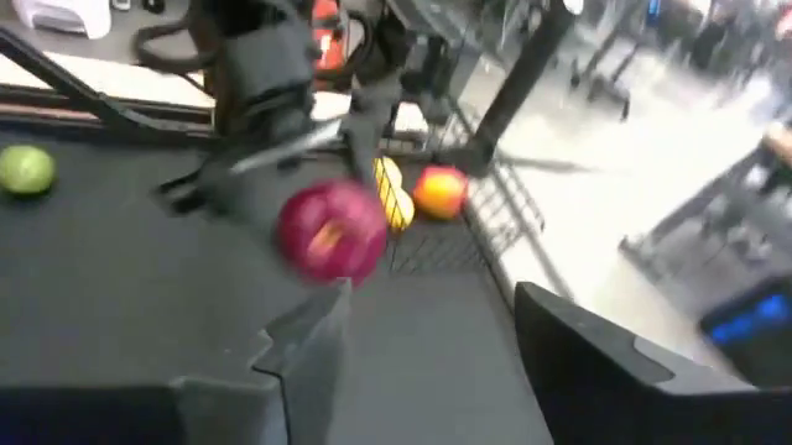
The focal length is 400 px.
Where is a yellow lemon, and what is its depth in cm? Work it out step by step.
Location: (397, 202)
Edge pixels: (393, 189), (405, 227)
Apparent size = √((405 - 393)² + (227 - 189)²) = 40 px
Real size ≈ 5.8 cm
Depth = focal length × real size / apparent size = 400 × 5.8 / 40 = 58.0 cm
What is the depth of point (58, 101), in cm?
52.7
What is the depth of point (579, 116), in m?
3.48
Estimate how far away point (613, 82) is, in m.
3.98
